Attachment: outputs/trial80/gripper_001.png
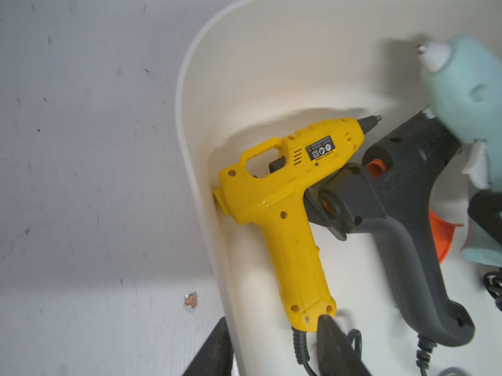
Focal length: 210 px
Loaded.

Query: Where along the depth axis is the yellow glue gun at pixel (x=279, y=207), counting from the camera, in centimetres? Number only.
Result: 12
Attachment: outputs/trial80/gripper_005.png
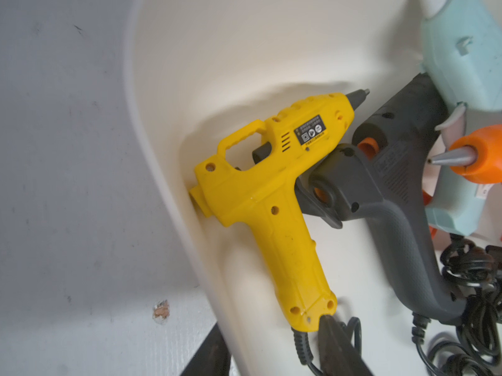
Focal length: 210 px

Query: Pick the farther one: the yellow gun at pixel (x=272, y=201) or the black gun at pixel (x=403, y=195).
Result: black gun
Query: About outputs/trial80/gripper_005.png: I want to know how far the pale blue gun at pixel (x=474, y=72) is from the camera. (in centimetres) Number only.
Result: 12
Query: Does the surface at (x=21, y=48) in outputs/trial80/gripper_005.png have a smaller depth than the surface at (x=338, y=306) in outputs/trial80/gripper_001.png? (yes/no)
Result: yes
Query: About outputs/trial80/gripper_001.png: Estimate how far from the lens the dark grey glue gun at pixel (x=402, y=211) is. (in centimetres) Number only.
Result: 13
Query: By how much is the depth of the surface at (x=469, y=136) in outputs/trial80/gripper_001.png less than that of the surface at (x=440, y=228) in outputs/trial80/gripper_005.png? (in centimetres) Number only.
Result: 3
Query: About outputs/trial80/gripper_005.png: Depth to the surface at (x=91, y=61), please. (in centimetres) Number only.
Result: 12
